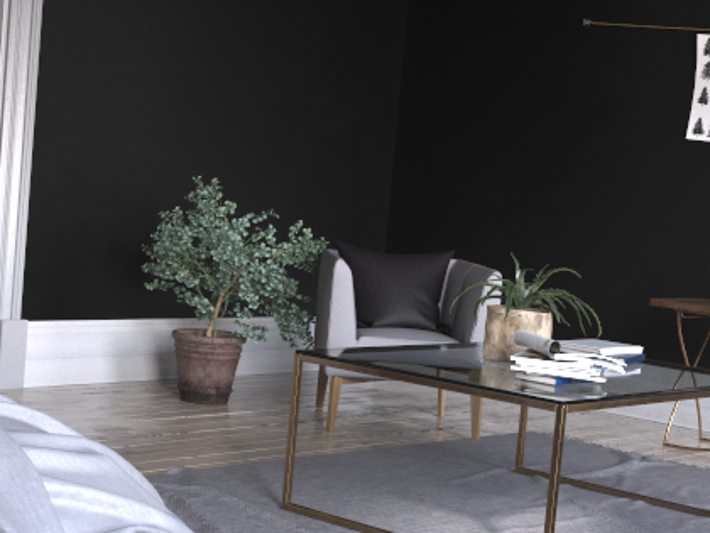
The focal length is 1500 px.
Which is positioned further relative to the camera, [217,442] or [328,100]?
[328,100]

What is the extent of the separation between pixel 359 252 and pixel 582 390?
8.79 ft

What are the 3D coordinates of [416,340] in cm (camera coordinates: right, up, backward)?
(29, -35, -694)

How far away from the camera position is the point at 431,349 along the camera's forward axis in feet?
18.2

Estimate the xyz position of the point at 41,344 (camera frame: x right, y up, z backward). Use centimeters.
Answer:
(-157, -39, -744)

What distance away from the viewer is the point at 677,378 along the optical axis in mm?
5330

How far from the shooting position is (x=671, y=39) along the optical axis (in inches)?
322

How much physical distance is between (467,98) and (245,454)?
358cm

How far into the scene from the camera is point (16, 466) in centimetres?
259

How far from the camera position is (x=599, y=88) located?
847 centimetres

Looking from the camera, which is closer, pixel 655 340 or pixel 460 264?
pixel 460 264

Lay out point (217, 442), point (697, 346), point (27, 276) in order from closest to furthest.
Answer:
point (217, 442)
point (27, 276)
point (697, 346)

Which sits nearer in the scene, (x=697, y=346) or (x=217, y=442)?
(x=217, y=442)

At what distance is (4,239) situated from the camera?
23.7 feet

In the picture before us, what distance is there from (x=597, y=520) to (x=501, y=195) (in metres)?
3.67

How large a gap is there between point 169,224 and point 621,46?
2.76m

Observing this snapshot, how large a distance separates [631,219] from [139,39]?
2.85 m

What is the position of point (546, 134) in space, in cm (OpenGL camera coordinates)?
(110, 76, -869)

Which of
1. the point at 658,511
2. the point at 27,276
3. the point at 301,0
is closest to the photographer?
the point at 658,511

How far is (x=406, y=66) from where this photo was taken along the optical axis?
369 inches

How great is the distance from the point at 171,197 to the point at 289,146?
3.12 feet

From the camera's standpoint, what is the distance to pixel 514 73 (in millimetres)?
8840

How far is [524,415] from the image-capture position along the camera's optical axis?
6.24 meters
